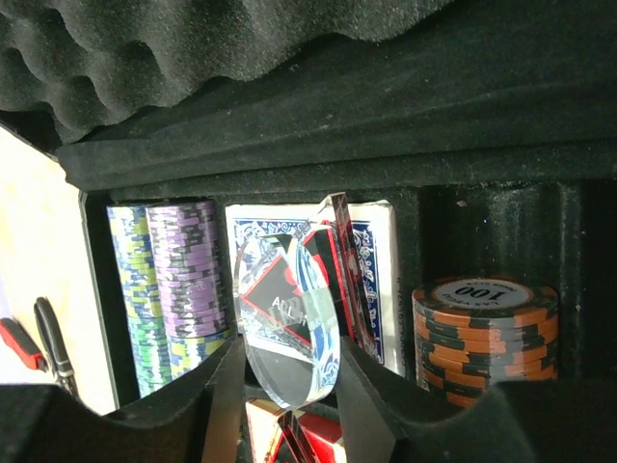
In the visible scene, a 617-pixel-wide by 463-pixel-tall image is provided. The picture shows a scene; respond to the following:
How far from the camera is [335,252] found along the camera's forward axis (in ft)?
0.496

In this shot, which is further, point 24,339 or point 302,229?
point 24,339

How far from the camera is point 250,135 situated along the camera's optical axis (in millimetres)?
126

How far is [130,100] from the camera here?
174 mm

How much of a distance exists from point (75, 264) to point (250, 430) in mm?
302

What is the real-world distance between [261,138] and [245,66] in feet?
0.100

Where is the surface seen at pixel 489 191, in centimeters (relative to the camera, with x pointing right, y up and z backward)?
(5.9, 1.3, -13.8)

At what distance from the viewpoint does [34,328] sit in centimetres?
58.1

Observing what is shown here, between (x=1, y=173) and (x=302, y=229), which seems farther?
(x=1, y=173)

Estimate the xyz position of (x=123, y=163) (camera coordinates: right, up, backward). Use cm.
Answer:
(-8.1, 3.0, -18.1)

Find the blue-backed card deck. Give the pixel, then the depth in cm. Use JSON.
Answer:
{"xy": [377, 256], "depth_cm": 14.8}

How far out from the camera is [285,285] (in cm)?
13.7

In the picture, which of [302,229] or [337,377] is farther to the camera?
[302,229]

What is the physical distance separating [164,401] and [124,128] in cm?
16.9

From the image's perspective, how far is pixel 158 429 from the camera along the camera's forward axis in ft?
0.161

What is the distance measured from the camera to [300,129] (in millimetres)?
113

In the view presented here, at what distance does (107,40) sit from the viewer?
14.5 centimetres
